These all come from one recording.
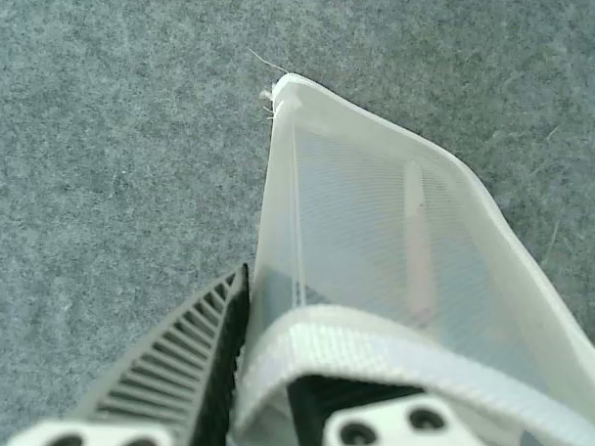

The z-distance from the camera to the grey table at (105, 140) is 25 cm.
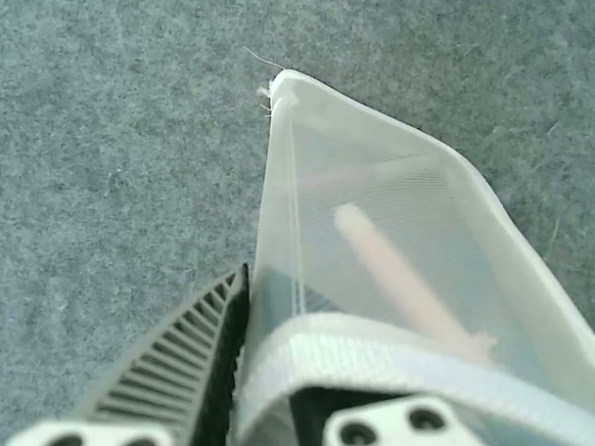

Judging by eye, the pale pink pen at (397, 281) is 24 cm from the camera.
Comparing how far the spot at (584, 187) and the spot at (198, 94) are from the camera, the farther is the spot at (584, 187).
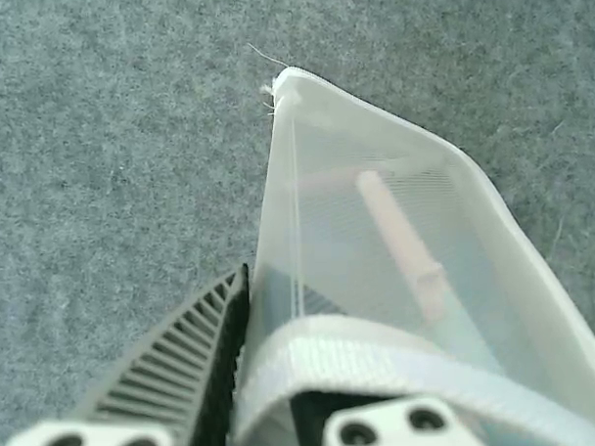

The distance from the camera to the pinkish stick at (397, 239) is 24 cm.
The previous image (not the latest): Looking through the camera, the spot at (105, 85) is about 24 cm away.
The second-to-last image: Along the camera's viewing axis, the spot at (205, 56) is 25 cm out.
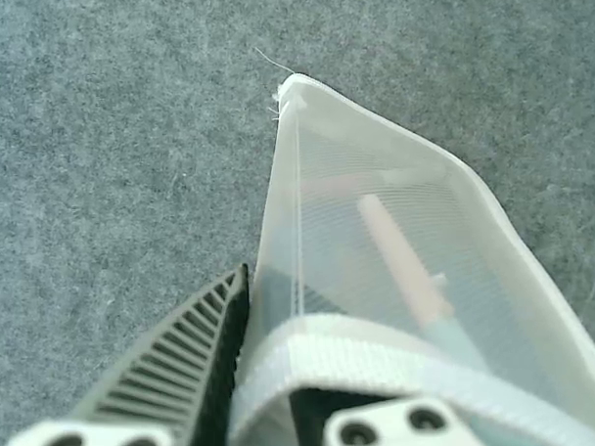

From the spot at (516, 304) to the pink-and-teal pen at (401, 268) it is 8 cm.
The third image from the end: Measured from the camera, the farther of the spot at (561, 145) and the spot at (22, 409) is the spot at (561, 145).
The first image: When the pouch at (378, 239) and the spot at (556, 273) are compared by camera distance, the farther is the spot at (556, 273).
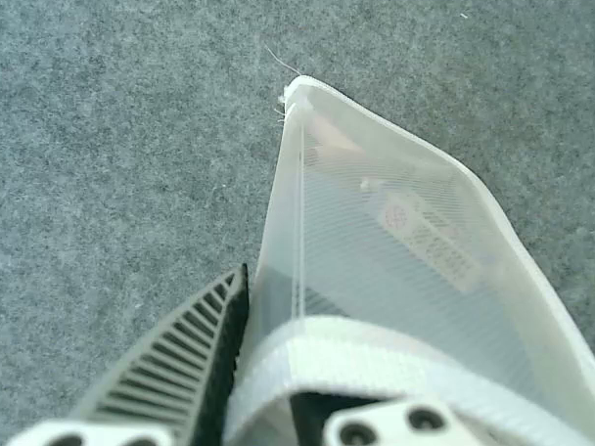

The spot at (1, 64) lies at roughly 23 cm from the camera.
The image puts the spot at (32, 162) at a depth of 24 cm.
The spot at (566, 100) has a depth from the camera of 28 cm.
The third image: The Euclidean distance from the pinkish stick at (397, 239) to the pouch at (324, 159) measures 6 cm.
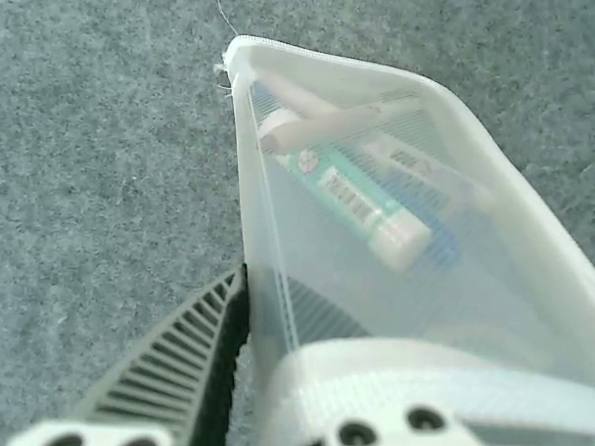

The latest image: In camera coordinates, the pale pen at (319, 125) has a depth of 22 cm.
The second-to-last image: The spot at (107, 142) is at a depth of 24 cm.
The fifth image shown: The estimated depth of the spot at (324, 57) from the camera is 26 cm.
